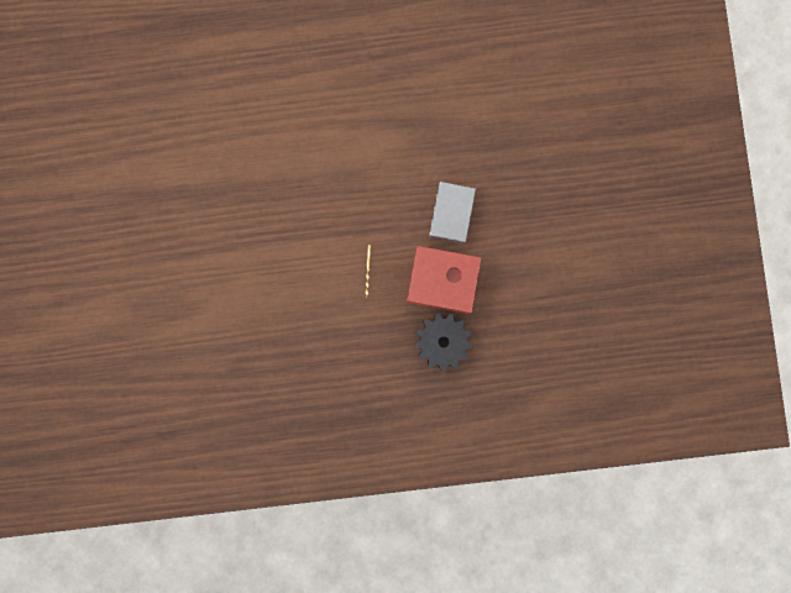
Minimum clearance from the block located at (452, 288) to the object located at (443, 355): 4 millimeters
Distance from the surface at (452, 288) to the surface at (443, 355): 68 millimeters
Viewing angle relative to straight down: 3 deg
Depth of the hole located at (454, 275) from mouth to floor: 8 millimeters
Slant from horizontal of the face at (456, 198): 0 deg
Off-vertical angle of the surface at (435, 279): 90 deg
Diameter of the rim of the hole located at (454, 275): 15 millimeters
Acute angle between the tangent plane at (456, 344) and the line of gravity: 89 deg
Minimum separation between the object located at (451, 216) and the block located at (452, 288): 15 millimeters
